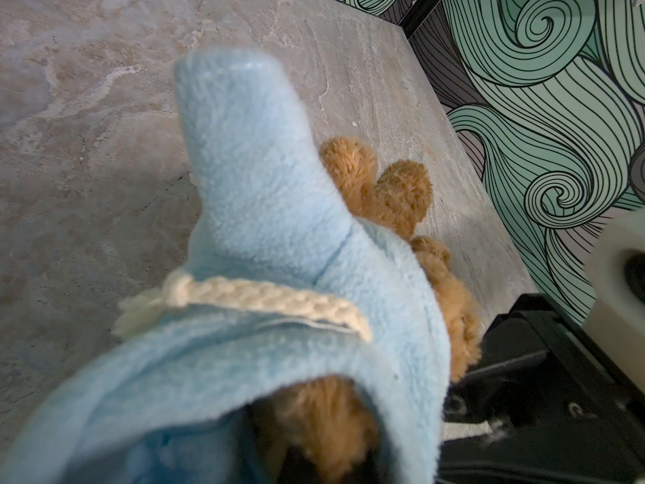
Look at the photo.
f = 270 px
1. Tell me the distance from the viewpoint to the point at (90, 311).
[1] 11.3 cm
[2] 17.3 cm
[2]
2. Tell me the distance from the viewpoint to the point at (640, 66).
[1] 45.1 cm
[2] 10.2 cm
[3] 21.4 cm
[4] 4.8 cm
[1]
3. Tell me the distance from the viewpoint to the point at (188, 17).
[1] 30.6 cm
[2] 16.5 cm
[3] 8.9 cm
[1]
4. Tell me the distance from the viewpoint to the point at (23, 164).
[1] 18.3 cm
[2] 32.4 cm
[1]
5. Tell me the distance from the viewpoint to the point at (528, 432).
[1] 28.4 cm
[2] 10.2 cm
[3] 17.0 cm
[2]
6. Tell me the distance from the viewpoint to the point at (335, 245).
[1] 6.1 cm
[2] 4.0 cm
[1]
